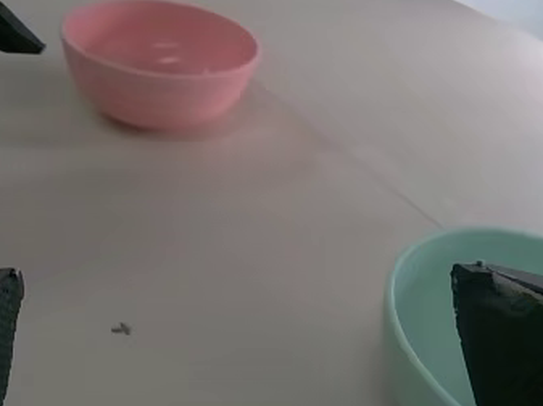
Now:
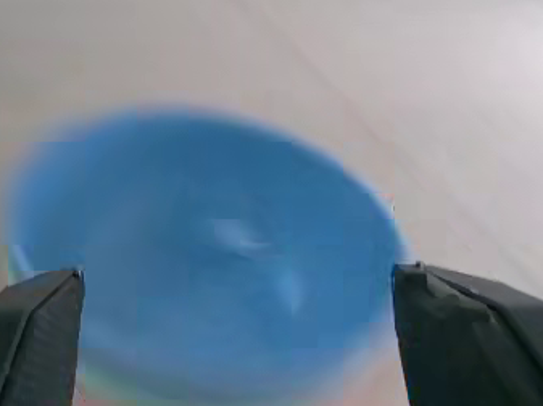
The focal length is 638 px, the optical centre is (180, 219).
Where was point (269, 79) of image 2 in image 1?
hidden
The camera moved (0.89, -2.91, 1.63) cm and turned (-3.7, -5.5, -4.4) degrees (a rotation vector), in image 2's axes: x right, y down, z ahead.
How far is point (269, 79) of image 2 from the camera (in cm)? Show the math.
Same point in image 1: hidden, so can't triangulate
Estimated depth ≈ 45.4 cm
